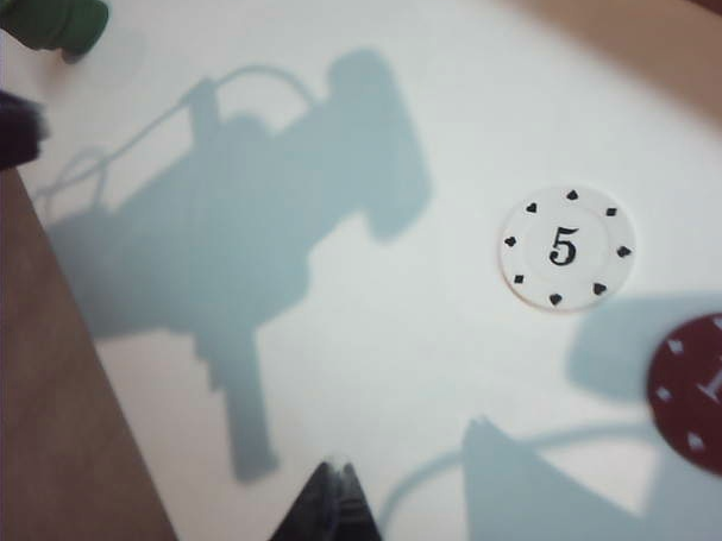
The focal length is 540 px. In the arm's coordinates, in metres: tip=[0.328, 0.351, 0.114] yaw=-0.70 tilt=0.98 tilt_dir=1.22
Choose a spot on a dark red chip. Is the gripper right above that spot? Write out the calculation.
Dark red chip: at (703, 387)
Spot straight below the gripper: (476, 460)
Offset right in the picture ≈ 0.062 m
Offset up in the picture ≈ 0.020 m
Picture right, in the arm's axes = (cos(yaw), sin(yaw)) = (cos(-0.70), sin(-0.70)) = (0.765, -0.644)
Picture up, in the arm's axes = (-sin(yaw), cos(yaw)) = (0.644, 0.765)
Move = offset right × picture right + offset up × picture up = 0.062 × (0.765, -0.644) + 0.020 × (0.644, 0.765) = (0.060, -0.025) m
Target = tip + move = (0.328, 0.351) + (0.060, -0.025) = (0.388, 0.326) m
Length of the move = √(0.060² + (-0.025)²) = 0.065 m
Lined up (within 0.02 m)? 0.065 ≥ 0.02, so no
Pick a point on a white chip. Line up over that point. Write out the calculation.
White chip: at (567, 250)
Spot straight below the gripper: (476, 460)
Offset right in the picture ≈ 0.032 m
Offset up in the picture ≈ 0.061 m
Picture right, in the arm's axes = (cos(yaw), sin(yaw)) = (cos(-0.70), sin(-0.70)) = (0.765, -0.644)
Picture up, in the arm's axes = (-sin(yaw), cos(yaw)) = (0.644, 0.765)
Move = offset right × picture right + offset up × picture up = 0.032 × (0.765, -0.644) + 0.061 × (0.644, 0.765) = (0.064, 0.026) m
Target = tip + move = (0.328, 0.351) + (0.064, 0.026) = (0.392, 0.377) m
Length of the move = √(0.064² + 0.026²) = 0.069 m
Lined up before the move (within 0.02 m)? 0.069 ≥ 0.02, so no
